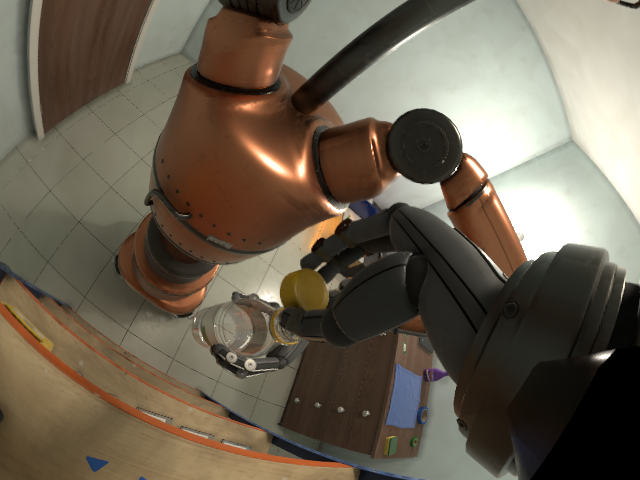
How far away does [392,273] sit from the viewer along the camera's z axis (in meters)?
0.078

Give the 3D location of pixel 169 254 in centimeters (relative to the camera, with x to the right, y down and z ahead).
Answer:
(-50.8, 4.9, 73.7)

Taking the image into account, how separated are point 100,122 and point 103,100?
0.756 ft

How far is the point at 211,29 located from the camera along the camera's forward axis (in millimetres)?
231

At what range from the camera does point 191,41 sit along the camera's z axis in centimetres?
165.5

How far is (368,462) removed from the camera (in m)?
1.153

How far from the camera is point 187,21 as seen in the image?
1378 millimetres

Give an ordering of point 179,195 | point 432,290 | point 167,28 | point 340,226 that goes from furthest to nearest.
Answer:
point 167,28 > point 179,195 > point 340,226 > point 432,290

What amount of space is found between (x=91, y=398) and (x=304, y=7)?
58.9cm

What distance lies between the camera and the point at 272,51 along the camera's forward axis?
0.269 metres

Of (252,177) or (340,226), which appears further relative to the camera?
(252,177)

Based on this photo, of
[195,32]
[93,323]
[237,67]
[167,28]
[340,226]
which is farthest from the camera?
[195,32]

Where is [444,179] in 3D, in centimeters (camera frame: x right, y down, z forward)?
(17.2, -8.4, 30.9)

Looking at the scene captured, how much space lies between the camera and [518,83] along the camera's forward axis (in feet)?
4.110

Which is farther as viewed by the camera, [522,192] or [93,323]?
[522,192]

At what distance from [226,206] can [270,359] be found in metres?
0.213

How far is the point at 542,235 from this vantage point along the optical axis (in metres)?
1.263

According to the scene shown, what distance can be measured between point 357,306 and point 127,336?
144.6cm

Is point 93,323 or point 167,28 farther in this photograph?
point 167,28

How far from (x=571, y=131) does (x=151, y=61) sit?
381.6 centimetres

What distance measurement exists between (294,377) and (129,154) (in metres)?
1.921

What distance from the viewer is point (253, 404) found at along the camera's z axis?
1319 millimetres

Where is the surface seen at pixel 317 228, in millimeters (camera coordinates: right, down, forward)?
(-23, -106, 2294)
